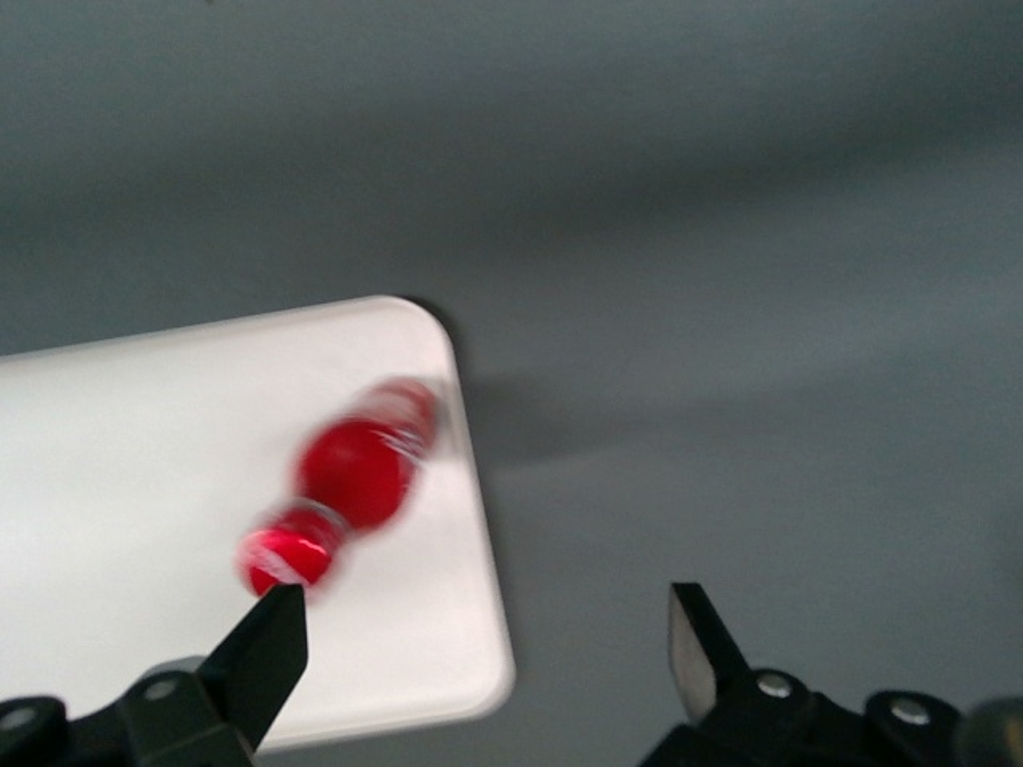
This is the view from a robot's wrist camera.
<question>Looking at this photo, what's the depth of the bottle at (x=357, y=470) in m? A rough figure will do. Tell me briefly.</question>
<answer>Roughly 0.25 m from the viewpoint.</answer>
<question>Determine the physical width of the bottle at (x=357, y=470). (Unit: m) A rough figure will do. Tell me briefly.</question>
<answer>Around 0.04 m across.</answer>
